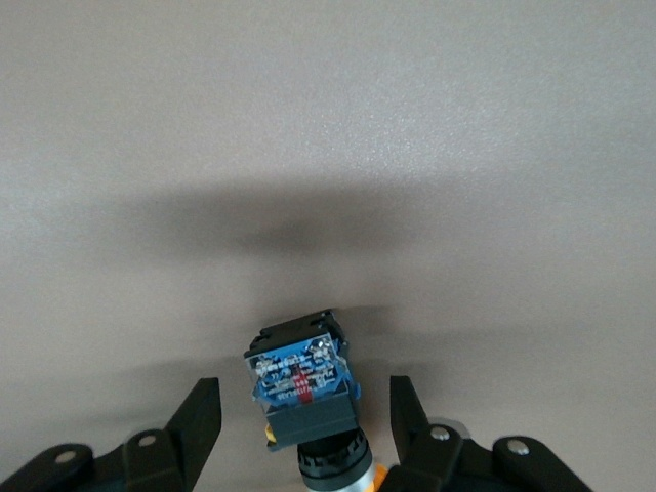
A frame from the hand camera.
How far does the camera sit from pixel x=487, y=371? In centimetres, please. Return JSON. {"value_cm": 16.7}
dist pixel x=272, y=151 to pixel x=39, y=459? In centimetres, please. Return JSON. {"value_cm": 11.9}
What's the front-to-back distance from pixel x=491, y=470 to pixel x=398, y=330, relative to the camera? In centimetres, please. Return JSON. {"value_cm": 6.4}
In terms of distance from the camera, does pixel x=39, y=459 exceed pixel x=272, y=151? Return JSON. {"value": false}
If you stretched a string from pixel x=487, y=371 straight to pixel x=491, y=470, how long would it be? In centimetres, please. Return JSON. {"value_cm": 7.0}
What's the range from the camera to pixel x=293, y=204? In centimetres, please. Return JSON. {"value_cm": 15.9}
Distance from pixel x=398, y=330 to pixel x=293, y=204? In centimetres, please. Return JSON. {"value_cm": 6.8}
